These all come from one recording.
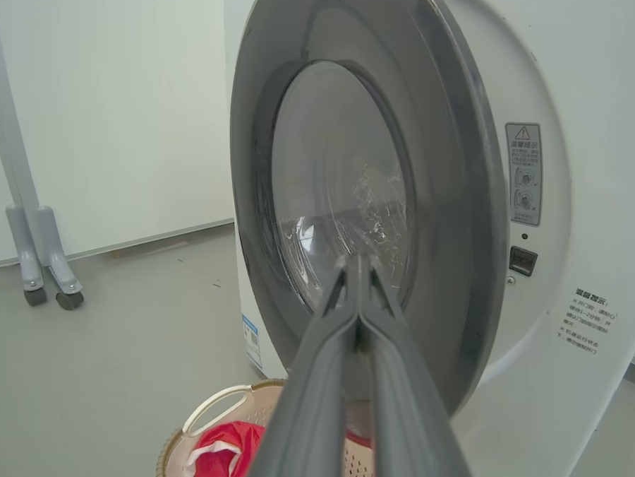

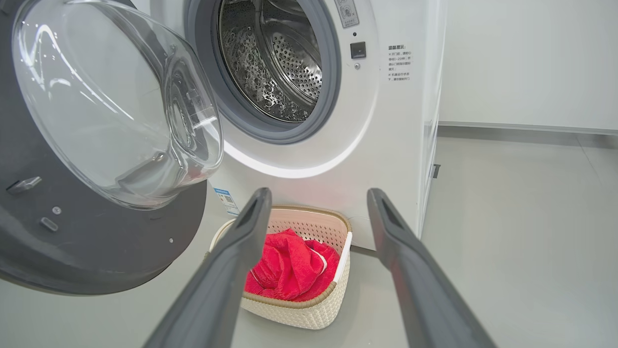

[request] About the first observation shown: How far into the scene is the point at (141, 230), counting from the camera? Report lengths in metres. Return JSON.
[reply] {"answer_m": 1.45}
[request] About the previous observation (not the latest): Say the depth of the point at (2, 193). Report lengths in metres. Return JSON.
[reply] {"answer_m": 1.23}
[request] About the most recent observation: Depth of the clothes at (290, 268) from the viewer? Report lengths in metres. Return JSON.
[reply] {"answer_m": 0.56}
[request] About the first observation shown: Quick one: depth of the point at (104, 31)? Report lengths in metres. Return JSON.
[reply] {"answer_m": 1.20}
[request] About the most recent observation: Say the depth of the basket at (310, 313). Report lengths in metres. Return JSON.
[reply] {"answer_m": 0.46}
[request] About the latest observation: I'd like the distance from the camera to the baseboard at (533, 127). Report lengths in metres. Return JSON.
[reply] {"answer_m": 0.91}
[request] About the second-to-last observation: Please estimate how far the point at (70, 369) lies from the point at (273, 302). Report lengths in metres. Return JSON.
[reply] {"answer_m": 0.65}
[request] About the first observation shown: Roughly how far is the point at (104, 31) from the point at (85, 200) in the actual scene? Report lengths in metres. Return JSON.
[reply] {"answer_m": 0.57}
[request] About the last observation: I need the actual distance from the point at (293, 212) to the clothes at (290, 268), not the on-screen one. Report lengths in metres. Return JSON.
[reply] {"answer_m": 0.15}
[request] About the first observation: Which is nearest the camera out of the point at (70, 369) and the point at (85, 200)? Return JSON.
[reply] {"answer": "point at (70, 369)"}
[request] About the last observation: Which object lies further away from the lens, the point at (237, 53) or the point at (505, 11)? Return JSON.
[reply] {"answer": "point at (505, 11)"}
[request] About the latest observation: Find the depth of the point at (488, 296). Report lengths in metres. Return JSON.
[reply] {"answer_m": 0.51}
